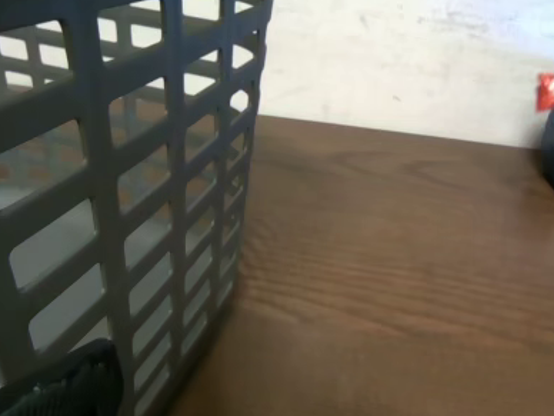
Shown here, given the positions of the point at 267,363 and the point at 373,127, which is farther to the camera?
the point at 373,127

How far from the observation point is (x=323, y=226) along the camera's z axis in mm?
417

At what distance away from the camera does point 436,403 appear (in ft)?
0.885

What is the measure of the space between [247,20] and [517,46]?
1.465 feet

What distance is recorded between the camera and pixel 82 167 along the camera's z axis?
127mm

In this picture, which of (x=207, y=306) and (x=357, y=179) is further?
(x=357, y=179)

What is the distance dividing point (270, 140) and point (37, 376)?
1.612 feet

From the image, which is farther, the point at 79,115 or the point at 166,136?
the point at 166,136

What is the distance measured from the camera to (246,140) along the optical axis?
0.802 ft

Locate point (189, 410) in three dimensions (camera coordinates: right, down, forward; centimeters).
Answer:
(-4.8, 11.2, 26.6)

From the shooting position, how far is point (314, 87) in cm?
59.9

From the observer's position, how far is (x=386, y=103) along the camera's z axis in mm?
588

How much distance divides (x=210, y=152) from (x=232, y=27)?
5.1 centimetres

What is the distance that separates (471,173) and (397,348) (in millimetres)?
285

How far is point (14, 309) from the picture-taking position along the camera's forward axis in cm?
12.1

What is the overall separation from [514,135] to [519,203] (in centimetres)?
15.1

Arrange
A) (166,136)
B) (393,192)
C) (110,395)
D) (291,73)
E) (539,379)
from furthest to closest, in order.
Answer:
1. (291,73)
2. (393,192)
3. (539,379)
4. (166,136)
5. (110,395)

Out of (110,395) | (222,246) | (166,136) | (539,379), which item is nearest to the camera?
(110,395)

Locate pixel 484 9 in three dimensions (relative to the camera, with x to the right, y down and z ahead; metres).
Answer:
(0.237, -0.228, 0.501)

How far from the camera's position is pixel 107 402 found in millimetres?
103

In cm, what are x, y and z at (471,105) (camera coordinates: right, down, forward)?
(24.7, -13.1, 56.1)

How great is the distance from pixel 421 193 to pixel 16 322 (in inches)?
16.20

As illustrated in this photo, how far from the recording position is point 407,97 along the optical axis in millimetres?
576
